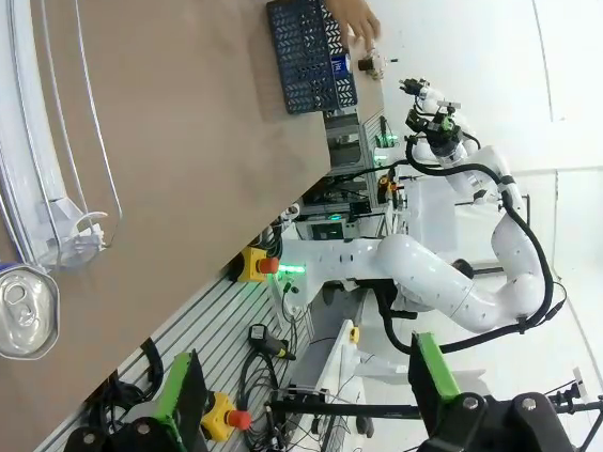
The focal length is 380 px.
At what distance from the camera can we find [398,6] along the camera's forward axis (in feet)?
13.47

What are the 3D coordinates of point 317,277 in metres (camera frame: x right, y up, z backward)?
(0.042, -0.138, -1.034)

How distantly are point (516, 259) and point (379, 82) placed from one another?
277.2cm

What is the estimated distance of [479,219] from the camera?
4353 mm

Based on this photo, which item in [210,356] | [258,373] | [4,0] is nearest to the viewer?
[4,0]

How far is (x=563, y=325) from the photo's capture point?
10.641 feet

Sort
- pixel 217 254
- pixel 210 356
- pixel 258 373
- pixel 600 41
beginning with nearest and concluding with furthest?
pixel 217 254 < pixel 210 356 < pixel 258 373 < pixel 600 41

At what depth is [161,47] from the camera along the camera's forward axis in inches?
18.71

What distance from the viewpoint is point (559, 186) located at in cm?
394.0

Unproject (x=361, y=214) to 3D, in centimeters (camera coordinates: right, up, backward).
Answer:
(48.1, 9.6, -304.3)

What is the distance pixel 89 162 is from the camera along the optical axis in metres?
0.36

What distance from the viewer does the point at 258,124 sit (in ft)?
2.44

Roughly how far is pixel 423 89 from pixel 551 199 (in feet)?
13.37

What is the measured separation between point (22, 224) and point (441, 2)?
490.9 cm

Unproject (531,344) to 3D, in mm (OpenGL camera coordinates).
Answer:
(2254, -1130, -3185)

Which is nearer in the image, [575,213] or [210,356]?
[210,356]

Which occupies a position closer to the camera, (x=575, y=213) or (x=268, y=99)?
(x=268, y=99)

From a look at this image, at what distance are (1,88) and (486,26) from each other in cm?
489.2

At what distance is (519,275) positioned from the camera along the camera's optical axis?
863 mm

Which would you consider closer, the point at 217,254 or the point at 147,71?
the point at 147,71

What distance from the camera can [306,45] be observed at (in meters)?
0.78

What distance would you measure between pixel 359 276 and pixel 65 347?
2.529ft
